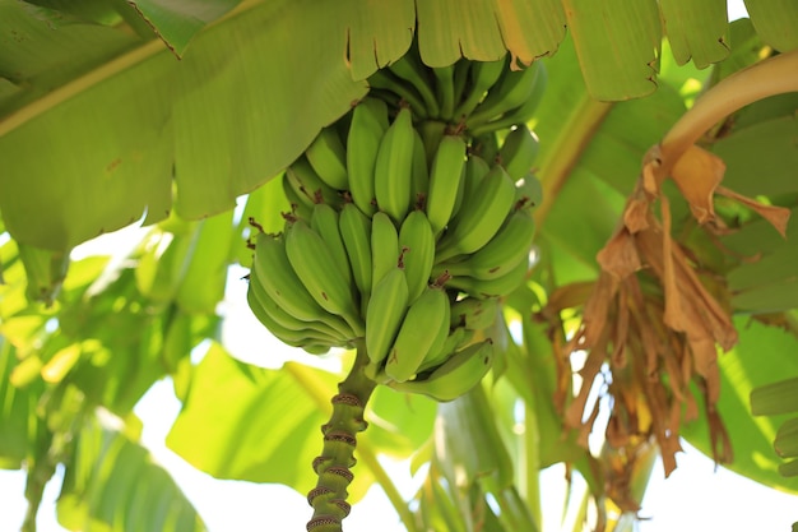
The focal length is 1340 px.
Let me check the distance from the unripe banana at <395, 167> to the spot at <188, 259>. 0.79 m.
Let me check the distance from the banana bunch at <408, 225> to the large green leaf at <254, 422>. 1.01 m.
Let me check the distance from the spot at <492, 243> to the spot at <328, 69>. 0.29 m.
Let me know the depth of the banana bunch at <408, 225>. 1.57 m.
